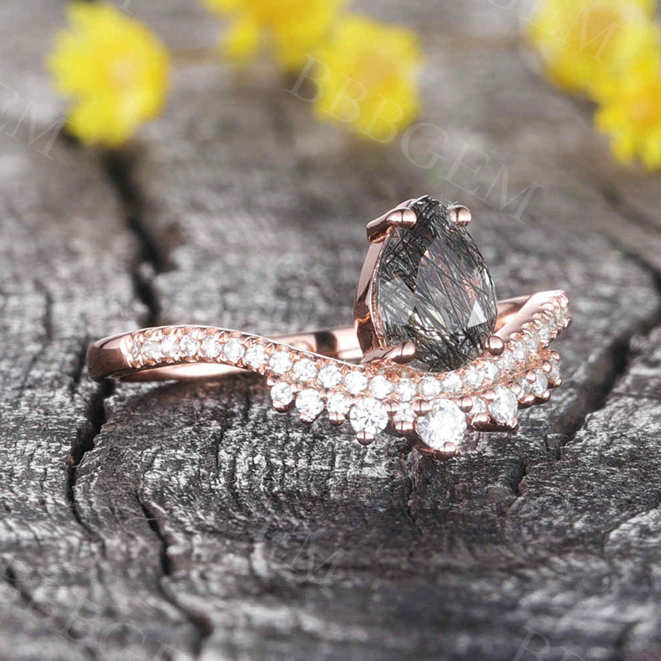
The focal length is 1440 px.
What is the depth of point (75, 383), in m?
0.07
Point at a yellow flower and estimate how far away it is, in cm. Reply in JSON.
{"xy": [370, 78], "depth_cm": 9.3}
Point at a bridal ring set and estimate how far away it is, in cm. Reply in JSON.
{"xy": [388, 347], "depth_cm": 6.0}
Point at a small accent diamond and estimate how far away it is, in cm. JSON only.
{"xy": [442, 425], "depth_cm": 5.8}
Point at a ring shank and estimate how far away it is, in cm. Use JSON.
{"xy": [305, 342], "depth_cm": 6.8}
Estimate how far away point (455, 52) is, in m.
0.12
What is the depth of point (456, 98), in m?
0.11
